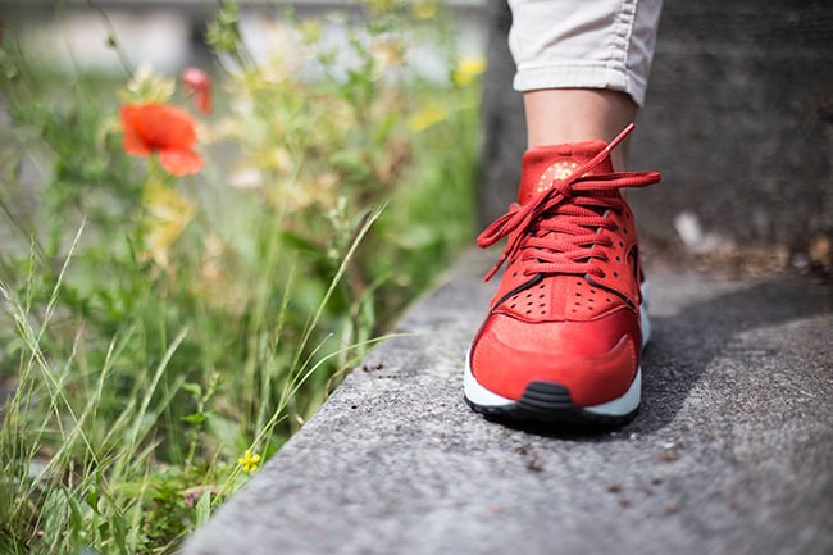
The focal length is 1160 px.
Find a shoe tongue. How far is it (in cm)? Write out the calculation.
Pixel: (556, 165)
Edge pixels: (520, 180), (606, 145)
Span in the image = √((606 - 520)² + (180 - 145)²) = 93 px
True span ≈ 5.5 cm
Distance = focal length · true span / span in the image = 1160 · 5.5 / 93 = 68.6 cm
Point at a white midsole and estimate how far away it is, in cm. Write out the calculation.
Pixel: (602, 408)
Edge pixels: (465, 397), (641, 368)
Span in the image = √((641 - 465)² + (397 - 368)²) = 178 px
True span ≈ 9.5 cm
Distance = focal length · true span / span in the image = 1160 · 9.5 / 178 = 61.9 cm
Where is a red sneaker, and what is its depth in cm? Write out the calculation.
Pixel: (563, 294)
Edge pixels: (547, 419), (583, 142)
Span in the image = √((583 - 547)² + (419 - 142)²) = 279 px
True span ≈ 15.6 cm
Distance = focal length · true span / span in the image = 1160 · 15.6 / 279 = 64.9 cm
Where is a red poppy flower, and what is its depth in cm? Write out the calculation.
Pixel: (162, 136)
Edge pixels: (122, 107), (201, 164)
Span in the image = √((201 - 122)² + (164 - 107)²) = 97 px
True span ≈ 7.1 cm
Distance = focal length · true span / span in the image = 1160 · 7.1 / 97 = 84.9 cm
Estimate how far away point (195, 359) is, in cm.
81.4
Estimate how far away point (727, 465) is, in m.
0.573
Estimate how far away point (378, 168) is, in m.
1.004
